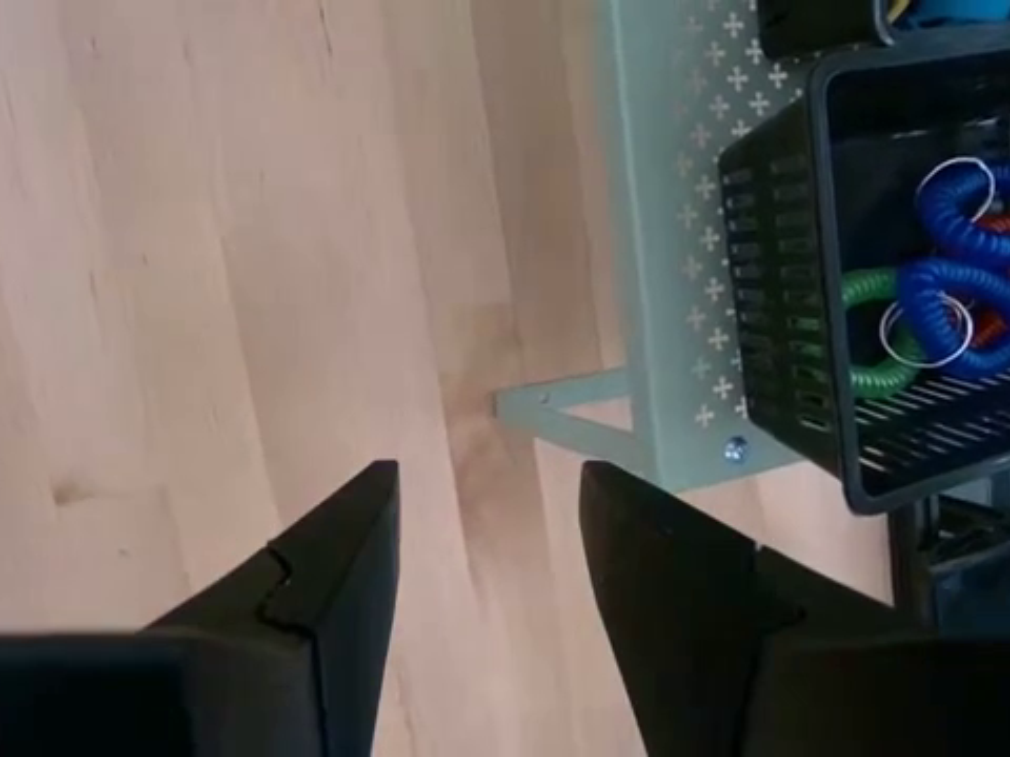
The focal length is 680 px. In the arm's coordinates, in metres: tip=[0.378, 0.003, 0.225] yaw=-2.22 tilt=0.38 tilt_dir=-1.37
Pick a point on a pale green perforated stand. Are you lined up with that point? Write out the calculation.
Pale green perforated stand: at (668, 251)
Spot straight below the gripper: (334, 377)
Error right in the image ≈ 0.086 m
Error up in the image ≈ 0.050 m
Image right, in the arm's axes = (cos(yaw), sin(yaw)) = (cos(-2.22), sin(-2.22)) = (-0.605, -0.797)
Image up, in the arm's axes = (-sin(yaw), cos(yaw)) = (0.797, -0.605)
Move = error right × image right + error up × image up = 0.086 × (-0.605, -0.797) + 0.050 × (0.797, -0.605) = (-0.012, -0.099) m
Target = tip + move = (0.378, 0.003) + (-0.012, -0.099) = (0.366, -0.096) m
Distance to move = √((-0.012)² + (-0.099)²) = 0.100 m
Lined up (within 0.02 m)? 0.100 ≥ 0.02, so no
